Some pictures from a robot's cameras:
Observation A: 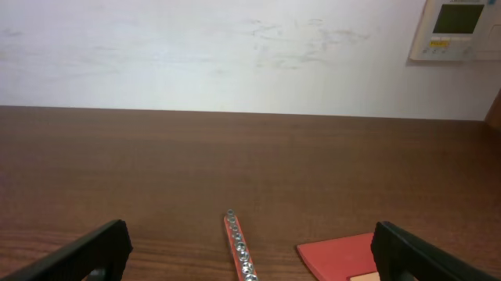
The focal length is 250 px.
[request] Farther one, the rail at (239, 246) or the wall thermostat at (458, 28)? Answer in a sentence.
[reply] The wall thermostat is further away.
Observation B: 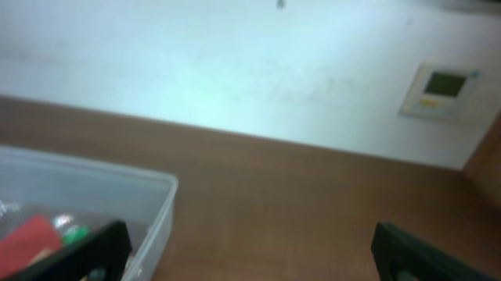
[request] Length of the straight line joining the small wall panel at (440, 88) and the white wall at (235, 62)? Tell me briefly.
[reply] 49.2 cm or so.
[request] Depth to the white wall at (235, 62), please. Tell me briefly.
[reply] Looks like 62.5 cm.
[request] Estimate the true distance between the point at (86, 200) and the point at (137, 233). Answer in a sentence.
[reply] It comes to 9.6 cm.
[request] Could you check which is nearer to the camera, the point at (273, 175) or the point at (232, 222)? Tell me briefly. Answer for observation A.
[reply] Should be the point at (232, 222).
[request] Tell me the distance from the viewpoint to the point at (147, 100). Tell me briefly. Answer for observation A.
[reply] Around 62.4 cm.
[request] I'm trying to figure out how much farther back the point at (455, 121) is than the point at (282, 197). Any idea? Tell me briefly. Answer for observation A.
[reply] About 25.9 cm.
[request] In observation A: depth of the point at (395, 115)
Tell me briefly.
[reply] Close to 62.6 cm.
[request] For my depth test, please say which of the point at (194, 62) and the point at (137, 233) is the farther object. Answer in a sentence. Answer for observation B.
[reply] The point at (194, 62) is farther.
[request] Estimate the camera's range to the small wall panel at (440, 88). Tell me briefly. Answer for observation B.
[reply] 59.8 cm.
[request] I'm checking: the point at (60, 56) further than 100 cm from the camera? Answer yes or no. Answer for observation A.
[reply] no
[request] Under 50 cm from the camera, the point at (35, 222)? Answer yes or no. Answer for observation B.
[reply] yes
